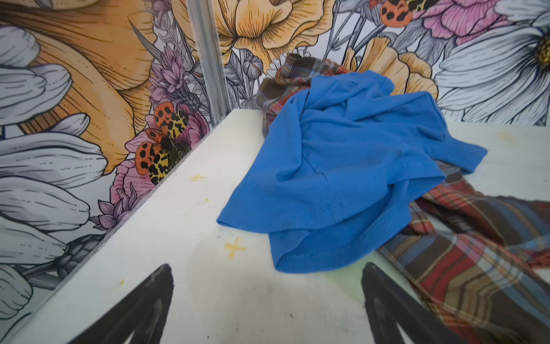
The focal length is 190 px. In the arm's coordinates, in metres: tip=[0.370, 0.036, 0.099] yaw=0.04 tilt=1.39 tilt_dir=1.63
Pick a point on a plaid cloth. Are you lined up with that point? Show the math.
Plaid cloth: pixel (467, 268)
Spot straight below the gripper: (275, 338)
Offset right in the image: about 0.150 m
Offset up in the image: about 0.029 m
Image right, in the arm's axes = (cos(yaw), sin(yaw)) = (cos(0.04), sin(0.04)) = (0.999, 0.040)
Image up, in the arm's axes = (-sin(yaw), cos(yaw)) = (-0.040, 0.999)
Move = offset right * image right + offset up * image up = 0.150 * (0.999, 0.040) + 0.029 * (-0.040, 0.999) = (0.149, 0.035) m
New position = tip + move = (0.370, 0.036) + (0.149, 0.035) = (0.519, 0.071) m
Distance to move = sqrt(0.149^2 + 0.035^2) = 0.153 m
Lined up (within 0.02 m)? 0.153 >= 0.02, so no
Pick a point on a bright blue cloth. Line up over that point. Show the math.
Bright blue cloth: pixel (342, 167)
Spot straight below the gripper: (275, 338)
Offset right in the image: about 0.078 m
Offset up in the image: about 0.115 m
Image right, in the arm's axes = (cos(yaw), sin(yaw)) = (cos(0.04), sin(0.04)) = (0.999, 0.040)
Image up, in the arm's axes = (-sin(yaw), cos(yaw)) = (-0.040, 0.999)
Move = offset right * image right + offset up * image up = 0.078 * (0.999, 0.040) + 0.115 * (-0.040, 0.999) = (0.073, 0.118) m
New position = tip + move = (0.370, 0.036) + (0.073, 0.118) = (0.443, 0.154) m
Distance to move = sqrt(0.073^2 + 0.118^2) = 0.139 m
Already lined up (within 0.02 m)? 0.139 >= 0.02, so no
